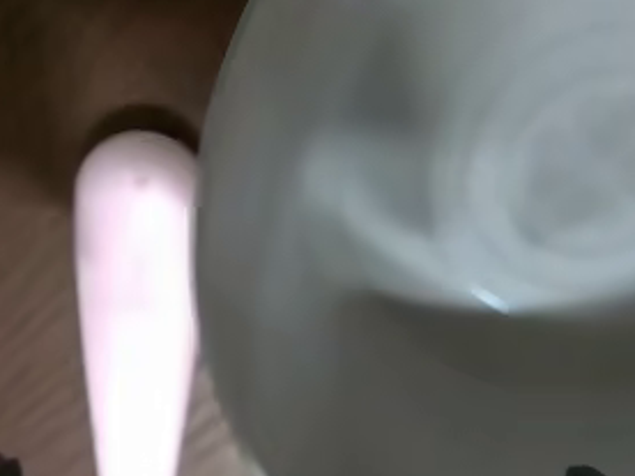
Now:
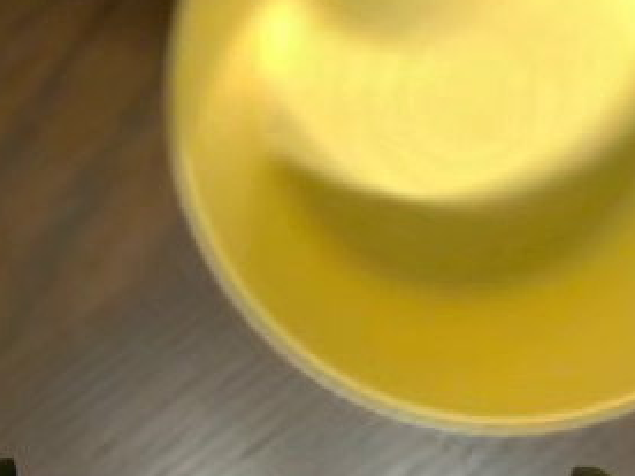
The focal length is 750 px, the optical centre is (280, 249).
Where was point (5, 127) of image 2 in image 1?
out of view
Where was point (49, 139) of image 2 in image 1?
out of view
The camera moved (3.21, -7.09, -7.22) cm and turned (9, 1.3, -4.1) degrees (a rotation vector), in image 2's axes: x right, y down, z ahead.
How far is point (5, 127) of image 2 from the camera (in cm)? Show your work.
Same point in image 1: out of view, so can't triangulate
Estimated depth ≈ 17.6 cm
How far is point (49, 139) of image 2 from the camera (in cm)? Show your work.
Same point in image 1: out of view, so can't triangulate
Estimated depth ≈ 17.7 cm
